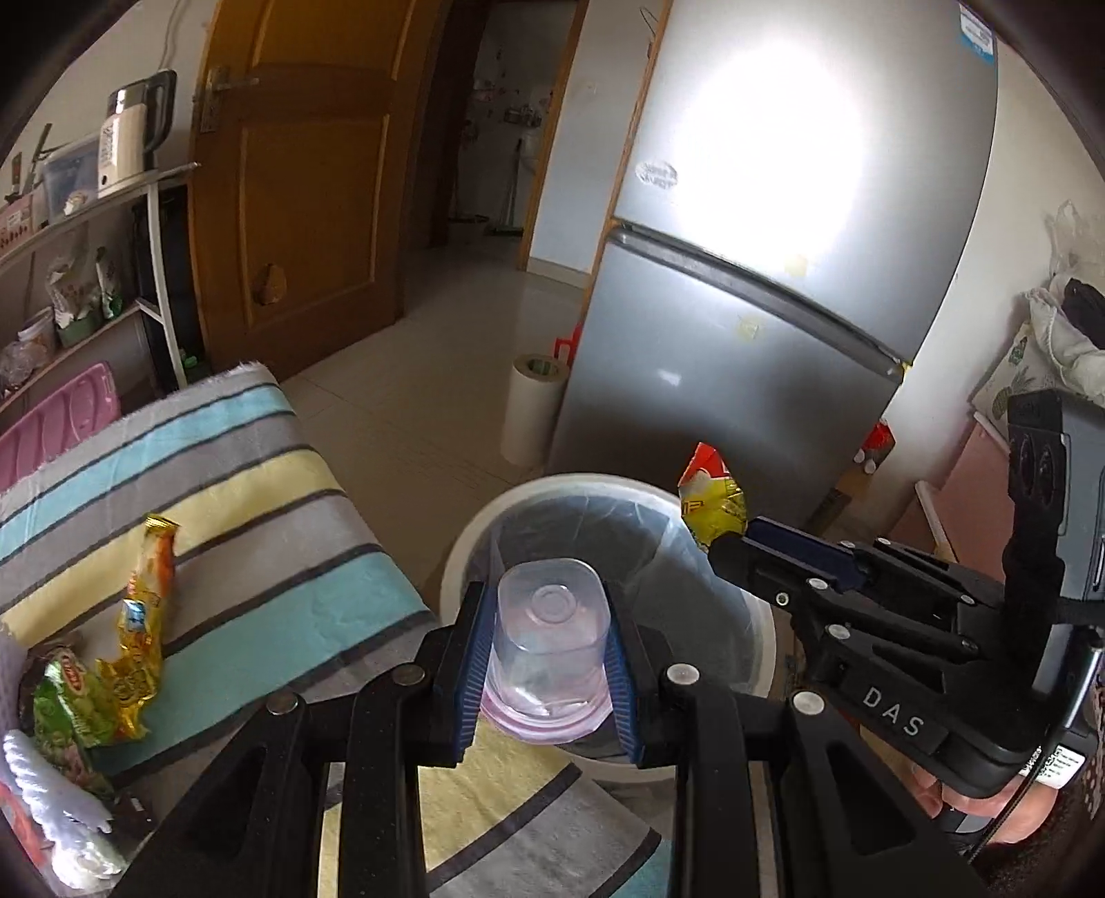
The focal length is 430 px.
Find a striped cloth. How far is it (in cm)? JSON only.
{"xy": [289, 593], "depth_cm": 18.1}
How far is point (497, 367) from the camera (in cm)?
138.7
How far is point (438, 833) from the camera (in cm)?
12.1
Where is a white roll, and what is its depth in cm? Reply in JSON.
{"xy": [539, 378], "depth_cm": 87.9}
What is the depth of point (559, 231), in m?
2.099
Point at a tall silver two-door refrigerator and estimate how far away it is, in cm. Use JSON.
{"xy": [800, 191], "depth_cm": 36.7}
